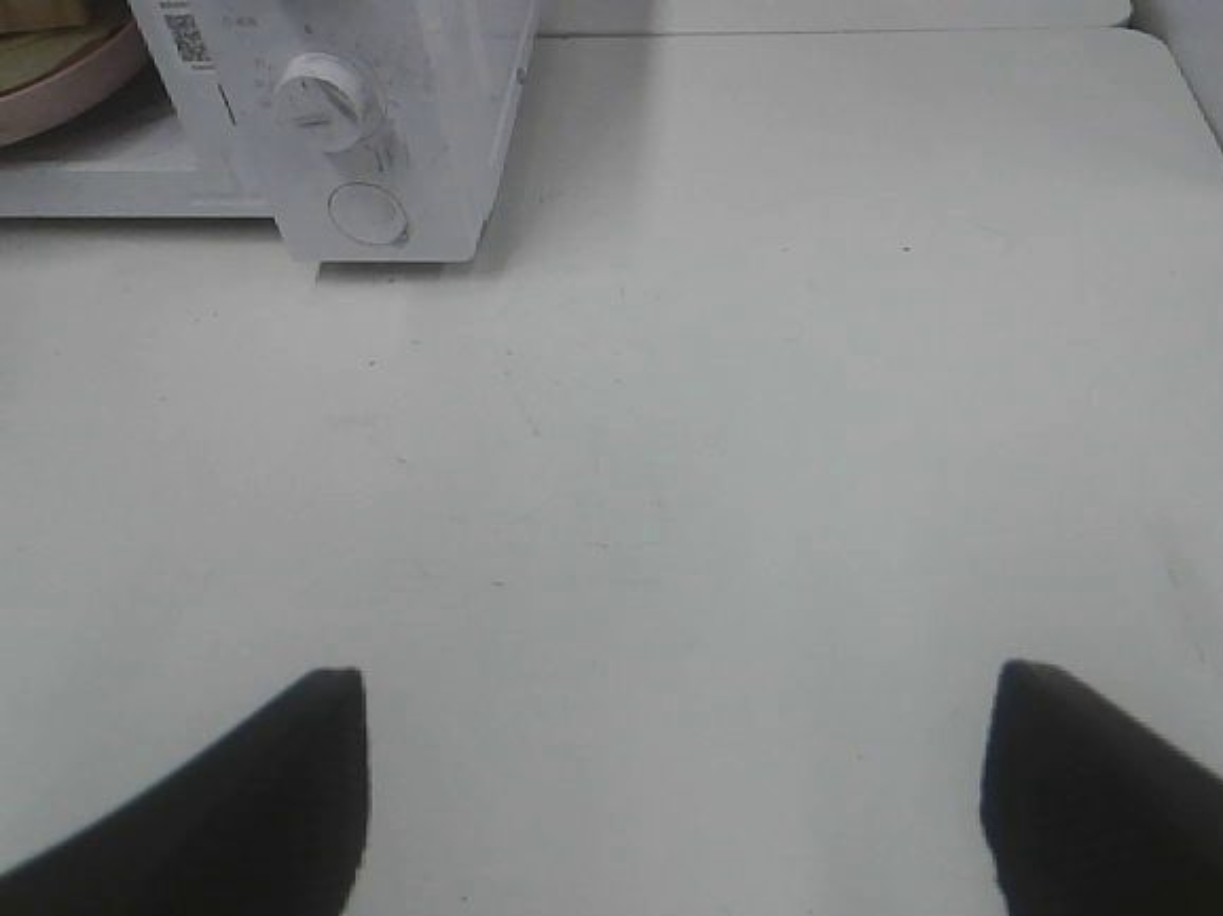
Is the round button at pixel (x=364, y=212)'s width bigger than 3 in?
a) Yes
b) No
b
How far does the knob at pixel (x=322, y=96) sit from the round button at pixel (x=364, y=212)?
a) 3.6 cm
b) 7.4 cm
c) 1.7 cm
b
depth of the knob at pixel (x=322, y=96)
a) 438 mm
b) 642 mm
a
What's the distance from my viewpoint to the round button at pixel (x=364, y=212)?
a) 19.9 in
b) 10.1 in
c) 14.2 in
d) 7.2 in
a
